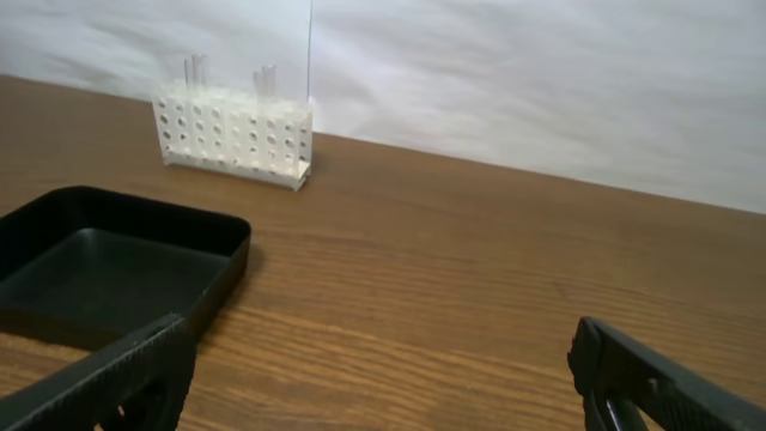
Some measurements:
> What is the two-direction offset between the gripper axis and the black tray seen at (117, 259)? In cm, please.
left: 23.9 and down: 12.2
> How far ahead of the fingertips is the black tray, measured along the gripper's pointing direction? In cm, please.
21.2
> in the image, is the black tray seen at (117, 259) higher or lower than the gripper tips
higher
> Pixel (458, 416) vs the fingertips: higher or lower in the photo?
lower
